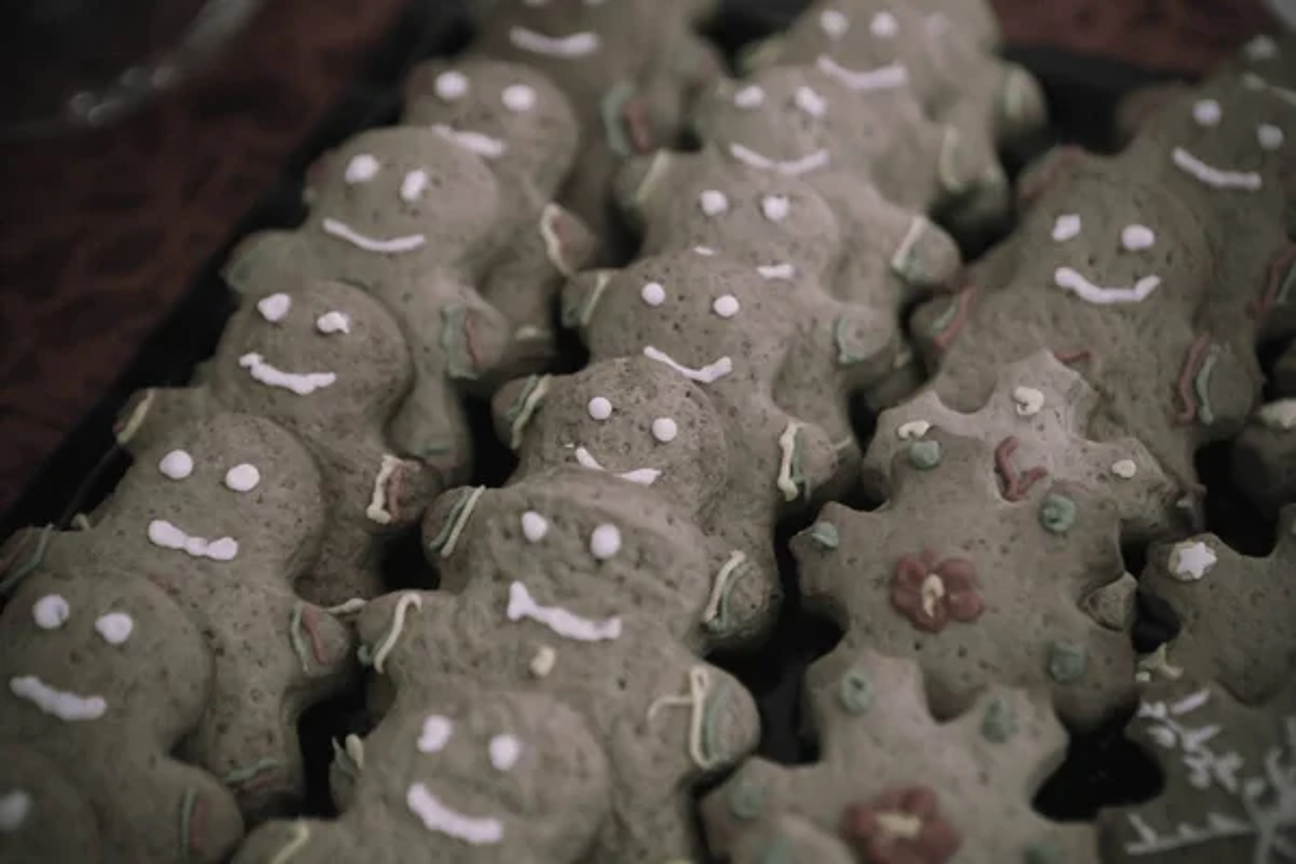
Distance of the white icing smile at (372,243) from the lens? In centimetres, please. around 44.4 centimetres
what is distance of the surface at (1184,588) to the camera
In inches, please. around 15.9 inches
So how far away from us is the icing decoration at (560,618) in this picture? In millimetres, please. around 390 millimetres
